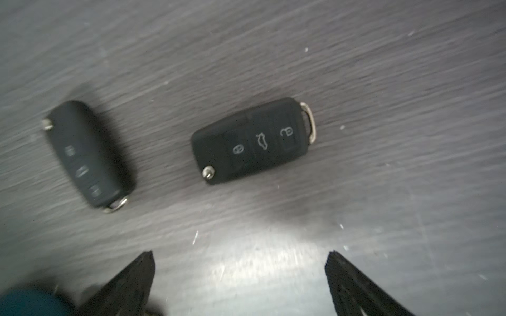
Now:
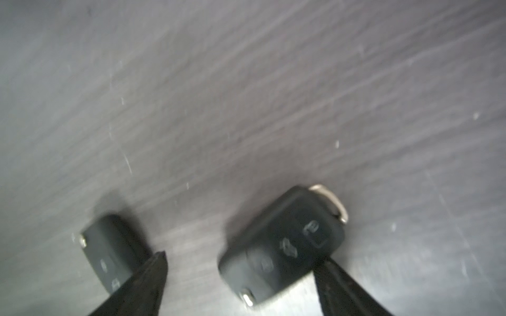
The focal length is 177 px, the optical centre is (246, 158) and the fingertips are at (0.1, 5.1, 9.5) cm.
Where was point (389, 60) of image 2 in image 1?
out of view
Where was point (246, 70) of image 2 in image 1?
out of view
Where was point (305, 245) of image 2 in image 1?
[275, 144]
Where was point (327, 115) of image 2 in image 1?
[301, 21]
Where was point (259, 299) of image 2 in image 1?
[219, 176]
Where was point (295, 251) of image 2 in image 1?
[266, 145]
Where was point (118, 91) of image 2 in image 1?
out of view
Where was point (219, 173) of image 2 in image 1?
[199, 72]
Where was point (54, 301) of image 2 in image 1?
[4, 209]
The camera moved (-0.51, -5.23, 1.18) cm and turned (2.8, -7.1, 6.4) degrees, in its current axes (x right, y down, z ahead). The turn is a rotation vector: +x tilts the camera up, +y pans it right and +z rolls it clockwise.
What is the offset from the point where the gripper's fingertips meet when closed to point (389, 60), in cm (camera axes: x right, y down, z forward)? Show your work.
Same point in image 1: out of view, so can't triangulate
Depth by eye ≈ 8.1 cm
Right of the camera ≈ 6.5 cm
Down from the camera ≈ -4.2 cm
From the fingertips = (right, down, depth) - fingertips = (6.5, -4.2, 8.1) - (0.1, 5.1, 9.5) = (6.4, -9.3, -1.4) cm
Is that point where the fingertips would close? no
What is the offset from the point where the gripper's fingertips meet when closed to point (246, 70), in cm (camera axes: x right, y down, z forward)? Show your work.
Same point in image 1: out of view, so can't triangulate
Depth by eye ≈ 9.8 cm
Right of the camera ≈ 0.0 cm
Down from the camera ≈ -4.5 cm
From the fingertips = (right, down, depth) - fingertips = (0.0, -4.5, 9.8) - (0.1, 5.1, 9.5) = (-0.1, -9.6, 0.3) cm
Is that point where the fingertips would close? no
